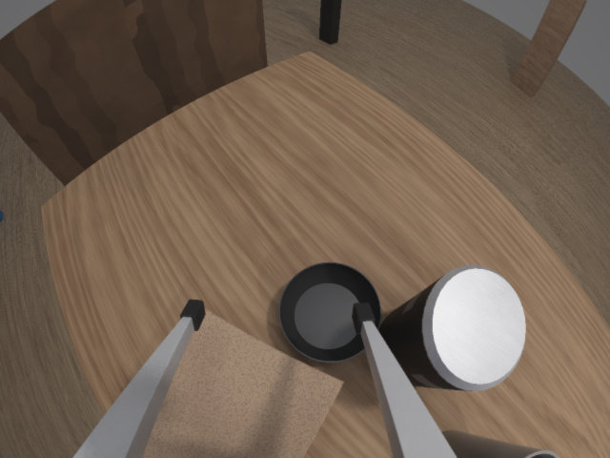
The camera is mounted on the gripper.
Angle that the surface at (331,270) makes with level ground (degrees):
66
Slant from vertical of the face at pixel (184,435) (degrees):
90
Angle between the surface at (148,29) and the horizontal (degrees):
90
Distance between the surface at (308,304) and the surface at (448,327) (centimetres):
13
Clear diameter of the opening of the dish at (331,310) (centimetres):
8
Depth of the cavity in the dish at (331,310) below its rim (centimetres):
2
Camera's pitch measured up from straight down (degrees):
27
